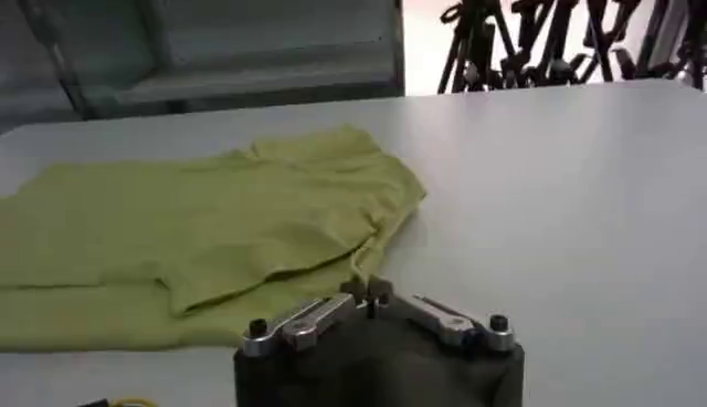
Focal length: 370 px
(1) distance camera point [308, 265]
Solution: 0.291 m
(2) in the picture how much farther away point [305, 41] is than point [544, 222]
Solution: 1.062 m
(3) distance point [544, 222] and point [362, 207]
Solution: 0.159 m
(4) How far is it from point [308, 265] over to point [410, 45]?
Solution: 1.287 m
(5) Which sits closer to the camera, point [534, 74] or point [362, 207], in this frame?
Solution: point [362, 207]
(6) How far into the scene is point [410, 45], counting from the camera?
Solution: 1.369 m
(7) Is point [527, 251] more than 0.1 m from where the picture was taken? Write 1 for yes and 0 for no.
Solution: 1
